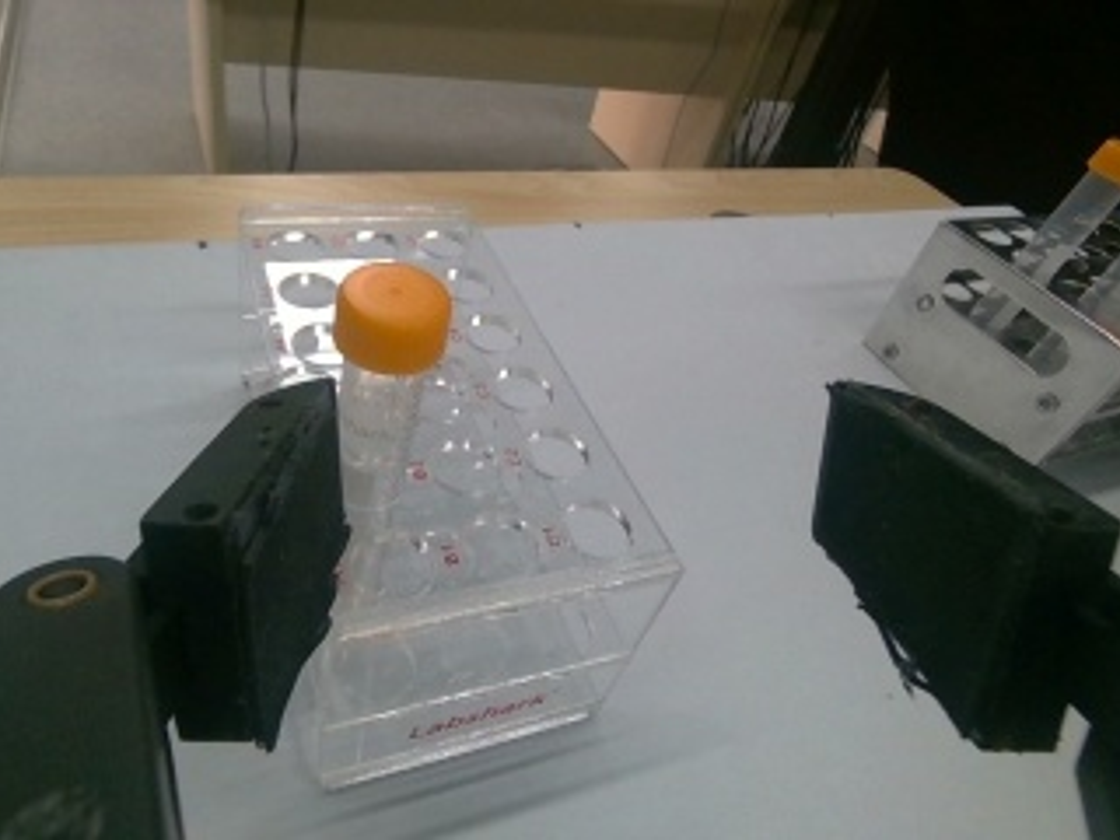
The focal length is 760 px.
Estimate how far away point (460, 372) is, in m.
0.206
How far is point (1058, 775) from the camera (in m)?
0.232
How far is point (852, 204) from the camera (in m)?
0.582
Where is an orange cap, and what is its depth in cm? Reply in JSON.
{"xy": [393, 313], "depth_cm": 13.3}
